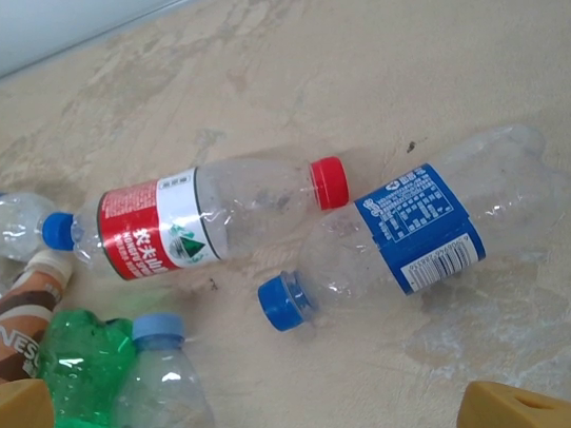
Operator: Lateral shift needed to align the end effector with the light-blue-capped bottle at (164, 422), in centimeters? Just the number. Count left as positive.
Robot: +4.8
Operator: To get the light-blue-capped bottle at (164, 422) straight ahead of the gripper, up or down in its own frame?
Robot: down
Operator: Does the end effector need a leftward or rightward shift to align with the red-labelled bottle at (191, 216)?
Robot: left
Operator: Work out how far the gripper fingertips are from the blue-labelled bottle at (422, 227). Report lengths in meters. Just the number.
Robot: 0.135
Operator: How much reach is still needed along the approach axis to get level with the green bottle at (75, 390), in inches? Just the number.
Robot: 4.2
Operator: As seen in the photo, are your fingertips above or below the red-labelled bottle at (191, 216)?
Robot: below
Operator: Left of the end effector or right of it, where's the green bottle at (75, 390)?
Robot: left
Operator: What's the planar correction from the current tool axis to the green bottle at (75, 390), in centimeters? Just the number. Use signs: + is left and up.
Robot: +10.4, -10.7
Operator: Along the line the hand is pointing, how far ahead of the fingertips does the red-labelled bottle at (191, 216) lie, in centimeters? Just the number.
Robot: 15.8
